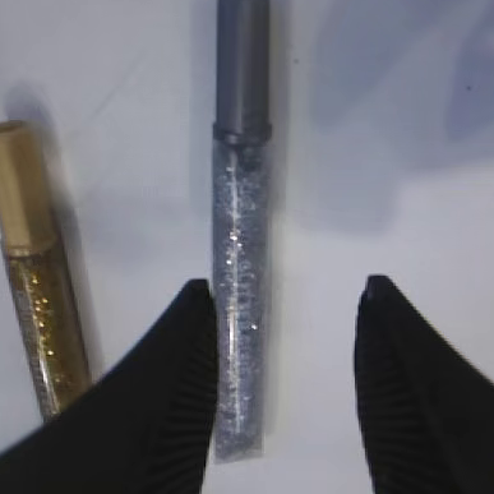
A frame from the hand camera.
The left/right displacement of the silver tube at pixel [238, 252] relative to the tool tip is 1 cm to the left.
The horizontal offset in the image from the tool tip to the gold tube at pixel [35, 278] is 6 cm to the left.
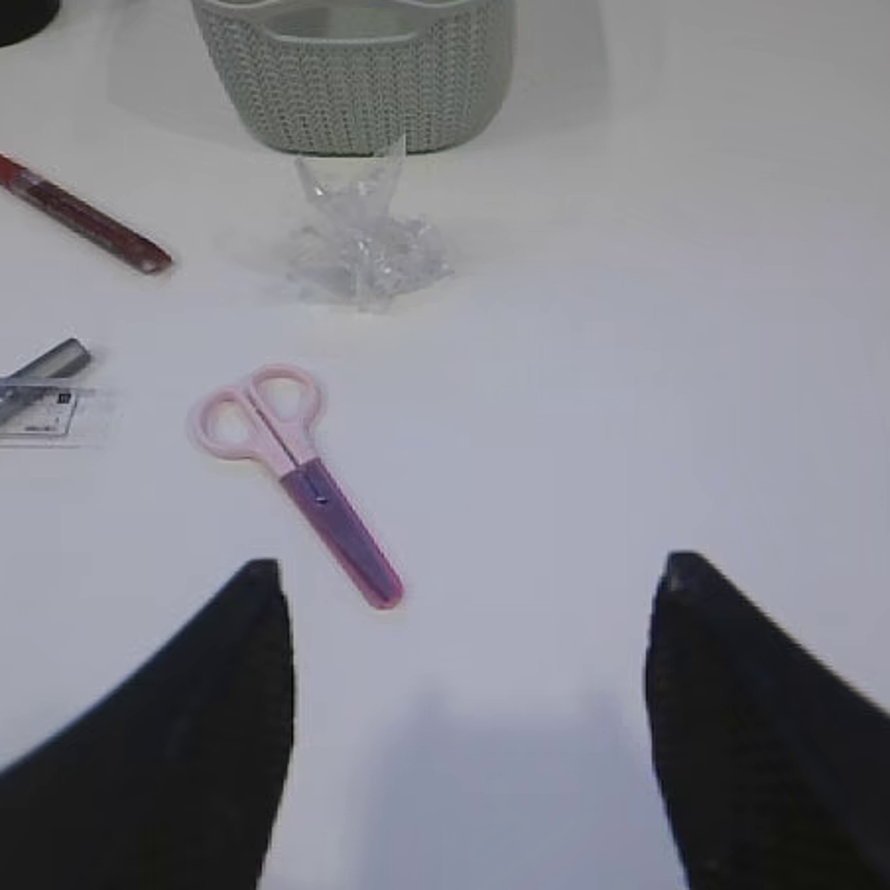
The left/right displacement of the pink scissors at pixel [298, 475] relative to the tool tip is 6 cm to the left.
The horizontal offset in the image from the tool tip to the basket at pixel [351, 36] is 4 cm to the left.
